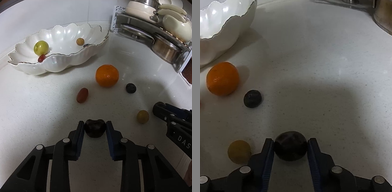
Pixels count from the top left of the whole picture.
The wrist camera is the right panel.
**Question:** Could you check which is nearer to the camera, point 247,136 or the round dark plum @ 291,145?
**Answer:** The round dark plum @ 291,145.

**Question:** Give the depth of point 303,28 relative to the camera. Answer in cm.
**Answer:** 26.5 centimetres.

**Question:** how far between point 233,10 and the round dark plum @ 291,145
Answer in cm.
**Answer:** 35.6 centimetres.

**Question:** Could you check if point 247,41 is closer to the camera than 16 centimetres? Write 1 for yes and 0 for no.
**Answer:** 0

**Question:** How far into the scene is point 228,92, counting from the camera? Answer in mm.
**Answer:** 168 millimetres.

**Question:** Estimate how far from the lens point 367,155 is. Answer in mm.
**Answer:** 120 millimetres.

